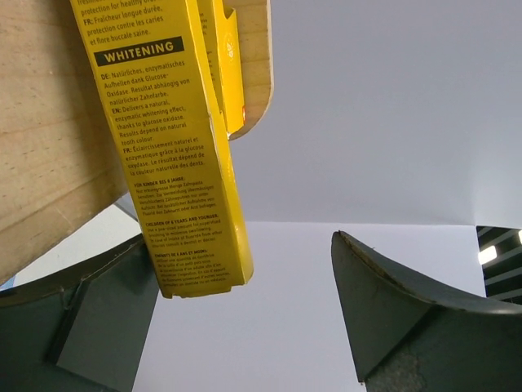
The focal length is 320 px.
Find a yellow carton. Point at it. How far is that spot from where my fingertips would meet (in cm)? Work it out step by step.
Where the fingertips would meet: pixel (248, 236), depth ≈ 14.9 cm
Yellow carton: pixel (143, 44), depth ≈ 9.5 cm
Forward = object depth - fingertip depth = 9.5 - 14.9 = -5.4 cm
Right of the fingertips ≈ -2.9 cm
Down from the fingertips ≈ -6.3 cm
Total distance = √(forward² + right² + down²) = √((-5.4)² + (-2.9)² + (-6.3)²) = 8.8 cm
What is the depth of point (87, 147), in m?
0.112
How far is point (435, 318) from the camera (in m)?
0.062
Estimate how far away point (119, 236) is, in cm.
83.7
